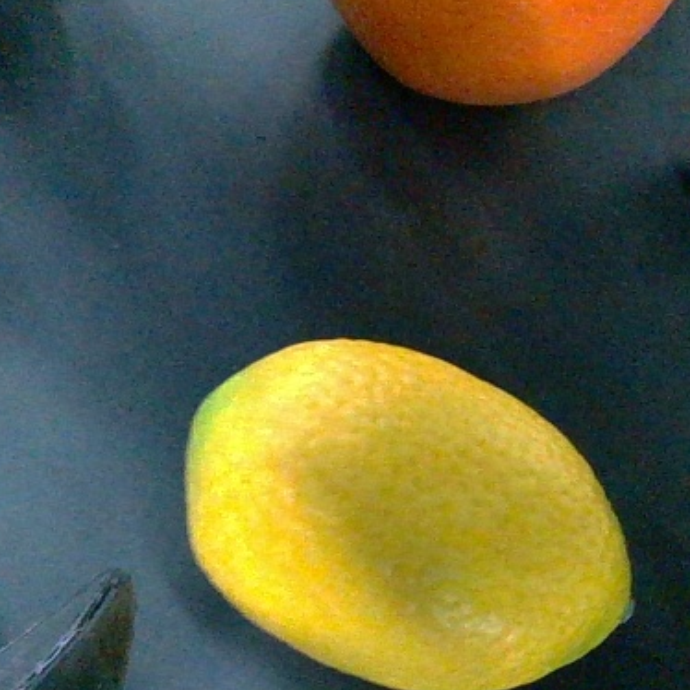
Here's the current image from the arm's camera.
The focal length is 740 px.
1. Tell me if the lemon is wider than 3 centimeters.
yes
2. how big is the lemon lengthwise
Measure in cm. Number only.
8.3
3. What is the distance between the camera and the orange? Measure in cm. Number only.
16.7
